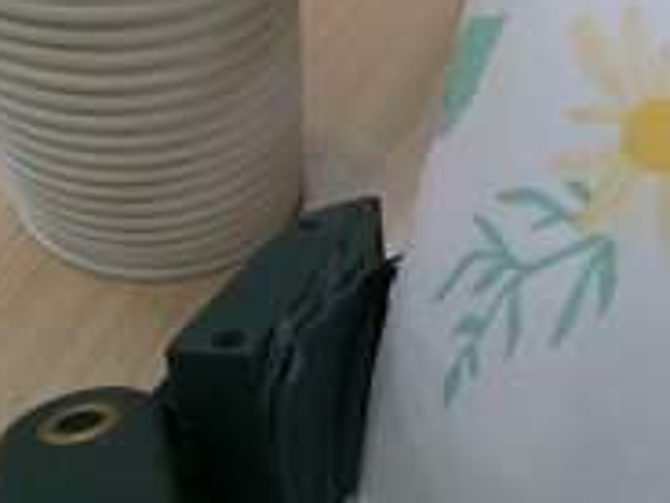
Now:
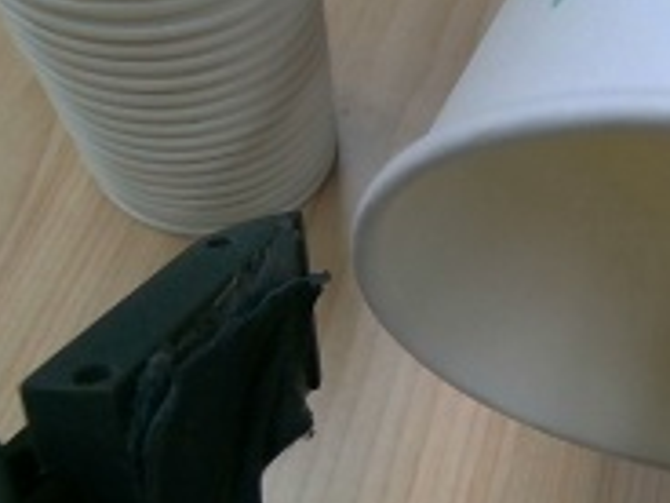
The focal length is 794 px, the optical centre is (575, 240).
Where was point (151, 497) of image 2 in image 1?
on the gripper
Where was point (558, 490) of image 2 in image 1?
out of view
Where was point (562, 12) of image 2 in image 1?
moved
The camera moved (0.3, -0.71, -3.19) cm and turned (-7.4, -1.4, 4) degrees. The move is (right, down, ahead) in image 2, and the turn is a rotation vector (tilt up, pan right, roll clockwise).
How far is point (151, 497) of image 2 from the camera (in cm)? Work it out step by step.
Match in image 1: it moves with the camera, so can't triangulate
Depth by eye: about 6.8 cm
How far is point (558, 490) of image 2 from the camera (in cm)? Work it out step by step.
Match in image 1: out of view, so can't triangulate
Depth by eye: about 21.2 cm
